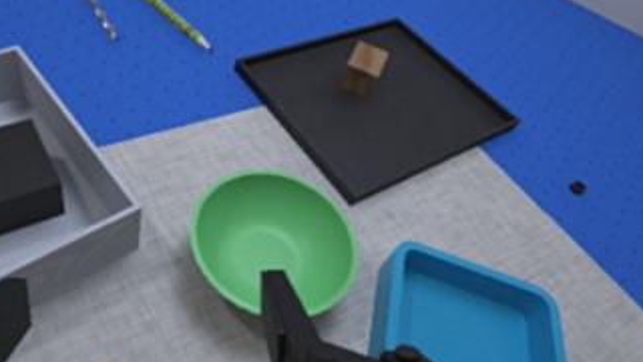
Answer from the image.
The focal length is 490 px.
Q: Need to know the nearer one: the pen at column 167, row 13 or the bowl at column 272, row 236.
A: bowl
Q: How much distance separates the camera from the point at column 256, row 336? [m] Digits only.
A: 0.252
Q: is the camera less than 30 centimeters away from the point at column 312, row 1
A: No.
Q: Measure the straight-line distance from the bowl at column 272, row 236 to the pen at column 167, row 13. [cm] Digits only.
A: 21.8
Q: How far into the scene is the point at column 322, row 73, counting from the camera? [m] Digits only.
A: 0.403
